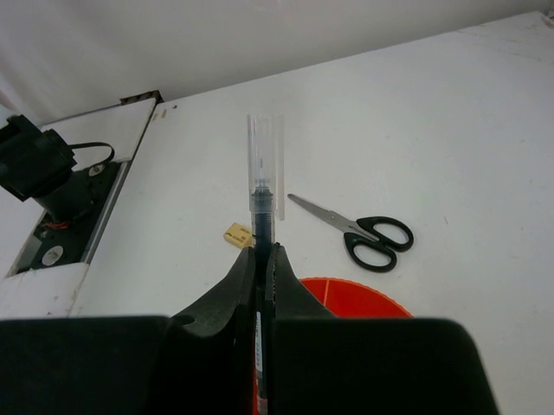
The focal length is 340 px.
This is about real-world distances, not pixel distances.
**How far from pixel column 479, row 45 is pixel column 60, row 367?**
roughly 26.2 in

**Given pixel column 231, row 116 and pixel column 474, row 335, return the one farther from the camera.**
Pixel column 231, row 116, I'd say.

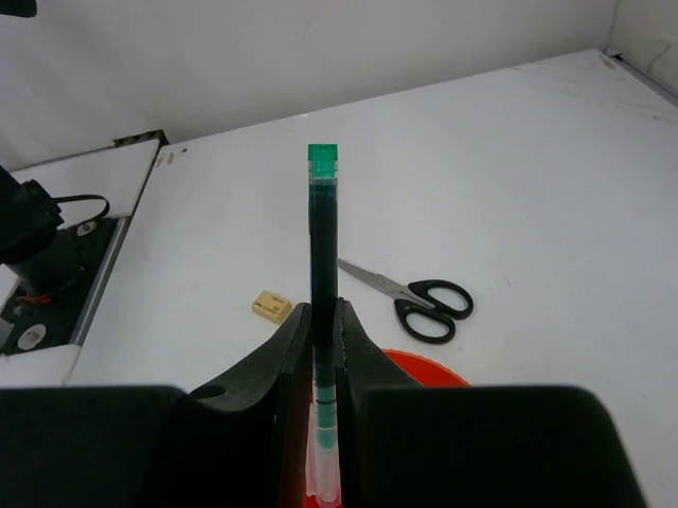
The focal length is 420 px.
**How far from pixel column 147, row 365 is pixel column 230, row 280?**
roughly 4.4 in

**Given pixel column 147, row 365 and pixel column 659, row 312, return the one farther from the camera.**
Pixel column 147, row 365, I'd say.

